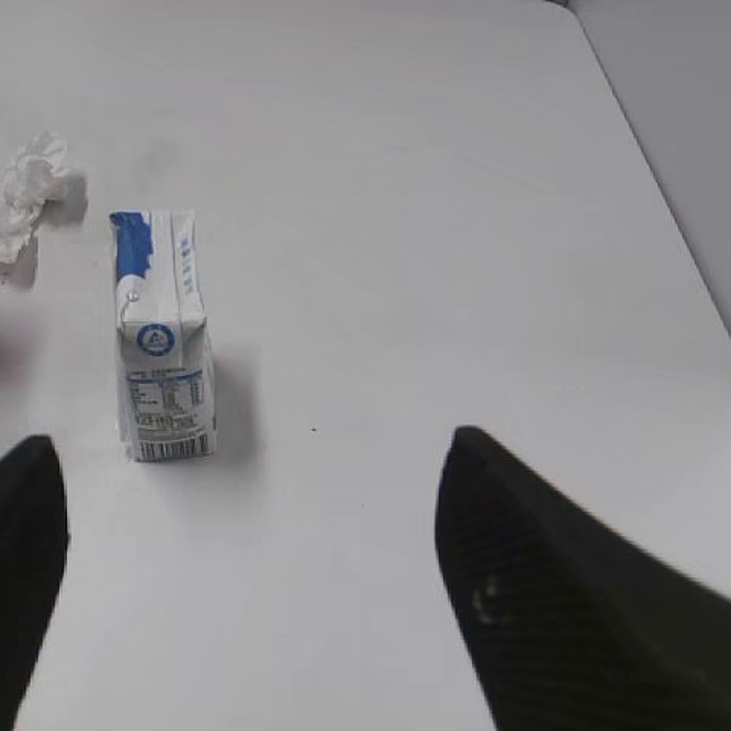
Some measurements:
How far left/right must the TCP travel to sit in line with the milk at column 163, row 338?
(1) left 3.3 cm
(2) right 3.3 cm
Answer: 1
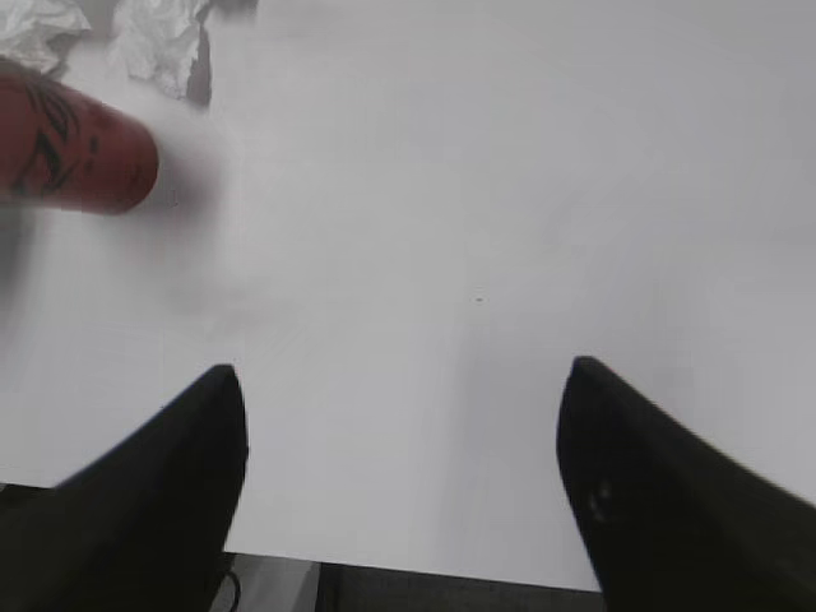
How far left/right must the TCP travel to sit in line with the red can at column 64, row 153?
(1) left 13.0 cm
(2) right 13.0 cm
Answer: 1
